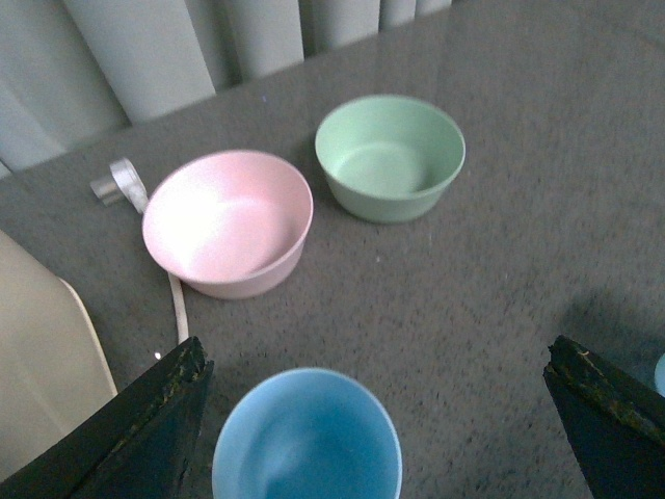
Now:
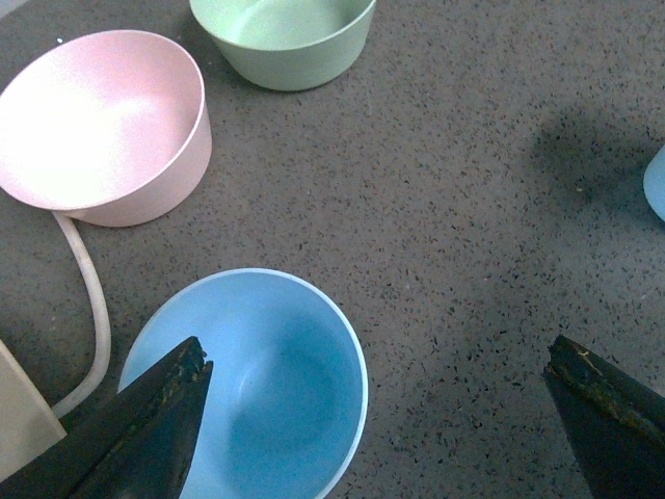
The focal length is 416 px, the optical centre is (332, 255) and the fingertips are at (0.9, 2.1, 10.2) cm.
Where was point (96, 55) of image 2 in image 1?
[237, 165]
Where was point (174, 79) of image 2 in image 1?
[288, 195]
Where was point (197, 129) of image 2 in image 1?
[300, 242]
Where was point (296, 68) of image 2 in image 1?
[381, 208]
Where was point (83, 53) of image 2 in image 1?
[228, 162]
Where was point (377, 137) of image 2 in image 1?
[434, 275]
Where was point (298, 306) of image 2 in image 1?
[347, 402]
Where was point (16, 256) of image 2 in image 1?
[129, 298]
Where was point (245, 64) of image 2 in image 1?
[342, 195]
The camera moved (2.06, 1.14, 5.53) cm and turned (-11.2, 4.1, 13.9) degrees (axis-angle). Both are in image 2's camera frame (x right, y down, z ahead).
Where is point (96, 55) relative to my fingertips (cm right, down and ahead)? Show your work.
Same point in image 1: (237, 165)
Lens distortion: small
Corrected for the turn = (237, 165) rotated by (11.2, -4.1, -13.9) degrees = (168, 105)
Shift in x = 168 - 96 = 72 px
Pixels from centre = 168 - 332 = -164 px
Depth = (focal length * move right - pixels from centre * move ahead) / shift = (416 * 2.06 - (-164) * 5.53) / 72 = (856.96 - (-906.92)) / 72 = 1763.88 / 72 = 24.5 cm
Right of the camera ≈ -14.1 cm
Down from the camera ≈ -11.9 cm
Offset = (right, down, depth) - fingertips = (-14.1, -11.9, 24.5) - (0.9, 2.1, 10.2) = (-15.0, -14.0, 14.3) cm
If I closed now, would that point be between the fingertips? no
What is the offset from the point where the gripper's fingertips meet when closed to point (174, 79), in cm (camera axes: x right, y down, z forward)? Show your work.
Same point in image 1: (288, 195)
Lens distortion: small
Corrected for the turn = (288, 195) rotated by (11.2, -4.1, -13.9) degrees = (231, 125)
Shift in x = 231 - 174 = 57 px
Pixels from centre = 231 - 332 = -101 px
Depth = (focal length * move right - pixels from centre * move ahead) / shift = (416 * 2.06 - (-101) * 5.53) / 57 = (856.96 - (-558.53)) / 57 = 1415.49 / 57 = 24.8 cm
Right of the camera ≈ -9.6 cm
Down from the camera ≈ -10.6 cm
Offset = (right, down, depth) - fingertips = (-9.6, -10.6, 24.8) - (0.9, 2.1, 10.2) = (-10.5, -12.7, 14.6) cm
If I closed now, would that point be between the fingertips? no
